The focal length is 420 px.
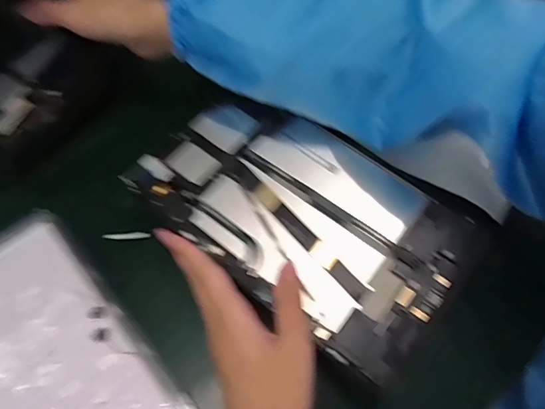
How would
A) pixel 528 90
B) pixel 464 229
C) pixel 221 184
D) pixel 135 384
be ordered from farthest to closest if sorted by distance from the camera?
pixel 464 229 > pixel 221 184 > pixel 135 384 > pixel 528 90

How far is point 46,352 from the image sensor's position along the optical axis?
299 millimetres

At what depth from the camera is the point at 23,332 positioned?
0.30 meters

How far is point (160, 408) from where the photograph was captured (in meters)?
0.29

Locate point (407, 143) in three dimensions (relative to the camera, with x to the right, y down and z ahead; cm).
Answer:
(11.1, -5.0, 34.9)

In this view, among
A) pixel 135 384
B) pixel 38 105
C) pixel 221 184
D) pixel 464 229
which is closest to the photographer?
pixel 135 384

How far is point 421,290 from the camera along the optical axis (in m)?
0.30

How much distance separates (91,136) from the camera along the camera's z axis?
39.6 centimetres

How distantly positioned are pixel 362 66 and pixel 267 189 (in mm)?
116

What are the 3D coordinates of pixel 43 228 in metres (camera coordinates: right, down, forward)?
(-0.179, 0.019, 0.332)

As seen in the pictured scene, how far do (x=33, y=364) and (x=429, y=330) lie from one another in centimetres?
37.7

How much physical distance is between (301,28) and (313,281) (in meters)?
0.18

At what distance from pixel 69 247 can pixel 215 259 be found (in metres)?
0.12

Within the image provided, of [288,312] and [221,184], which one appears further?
[221,184]

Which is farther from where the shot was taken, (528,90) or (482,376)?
(482,376)

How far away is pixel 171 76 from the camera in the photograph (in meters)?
0.41

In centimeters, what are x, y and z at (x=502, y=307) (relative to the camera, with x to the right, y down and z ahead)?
(23.3, 10.5, 42.9)

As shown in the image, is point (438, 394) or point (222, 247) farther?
point (438, 394)

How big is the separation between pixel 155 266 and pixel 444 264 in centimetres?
29.8

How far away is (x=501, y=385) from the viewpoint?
0.43 m

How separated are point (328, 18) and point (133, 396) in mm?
293

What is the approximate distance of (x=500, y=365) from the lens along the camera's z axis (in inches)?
17.01

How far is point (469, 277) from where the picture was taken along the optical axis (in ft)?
1.44
